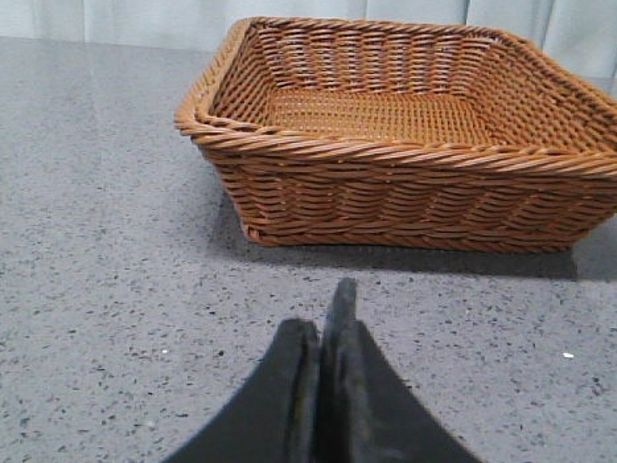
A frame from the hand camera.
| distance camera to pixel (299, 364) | 10.1 cm |
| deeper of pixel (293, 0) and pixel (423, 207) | pixel (293, 0) |
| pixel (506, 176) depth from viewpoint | 28.1 cm |
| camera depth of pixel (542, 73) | 46.1 cm |
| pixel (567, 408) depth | 23.2 cm |
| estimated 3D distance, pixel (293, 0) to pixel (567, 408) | 60.9 cm |
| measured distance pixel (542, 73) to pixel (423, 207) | 22.1 cm |
